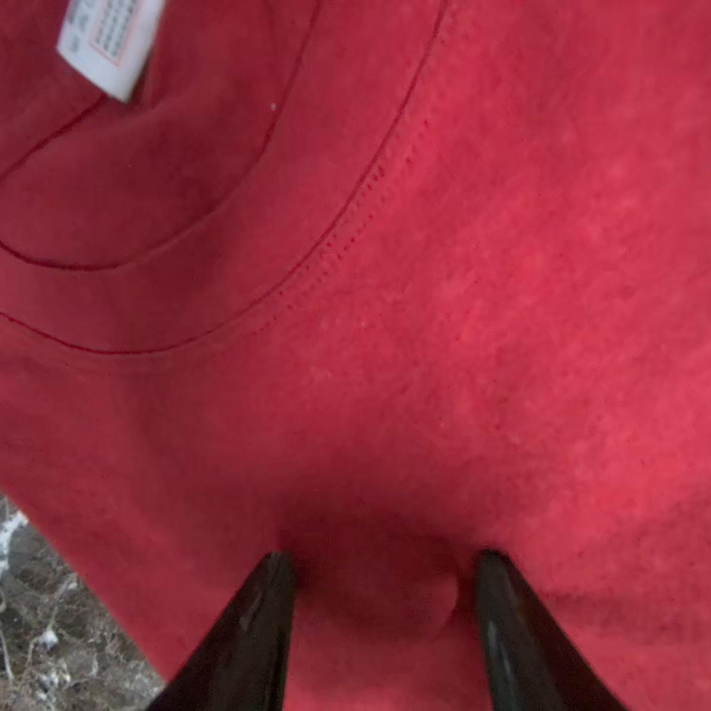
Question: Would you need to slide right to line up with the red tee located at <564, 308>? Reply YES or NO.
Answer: YES

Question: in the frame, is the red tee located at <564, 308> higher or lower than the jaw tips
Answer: The red tee located at <564, 308> is higher in the frame.

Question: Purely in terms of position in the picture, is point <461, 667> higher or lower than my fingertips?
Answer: Point <461, 667> is lower in the picture.

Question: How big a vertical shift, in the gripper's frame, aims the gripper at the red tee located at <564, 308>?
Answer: Go 5.8 cm up.

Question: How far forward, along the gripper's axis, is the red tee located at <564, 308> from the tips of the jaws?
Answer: Roughly 1.2 cm ahead of the tips.

